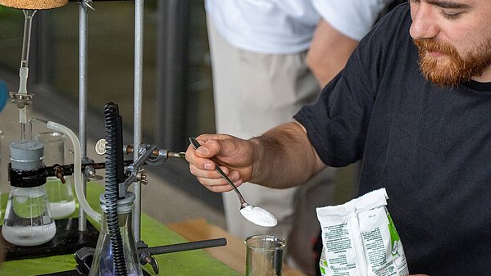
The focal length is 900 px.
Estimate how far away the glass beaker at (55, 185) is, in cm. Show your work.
Opposite edges: (51, 130), (66, 218)
Physical size ≈ 17.2 cm
Size in the image = sqrt((66 - 51)^2 + (218 - 130)^2) = 89 px
Distance = focal length * physical size / size in the image = 900 * 17.2 / 89 = 173.9 cm
